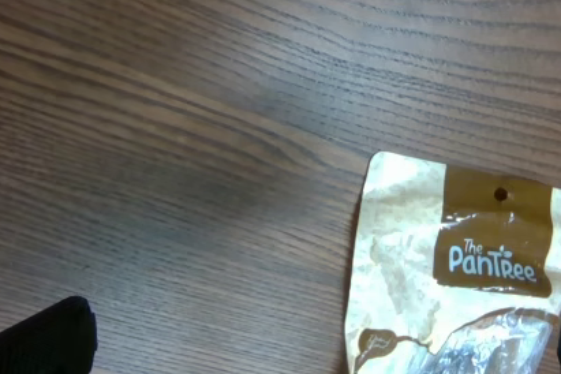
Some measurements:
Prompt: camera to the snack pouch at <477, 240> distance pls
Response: 25.6 cm.

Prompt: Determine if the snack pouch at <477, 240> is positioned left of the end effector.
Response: No.

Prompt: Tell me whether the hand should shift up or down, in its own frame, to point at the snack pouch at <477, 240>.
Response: Down.

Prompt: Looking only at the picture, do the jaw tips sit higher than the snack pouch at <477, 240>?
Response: No.

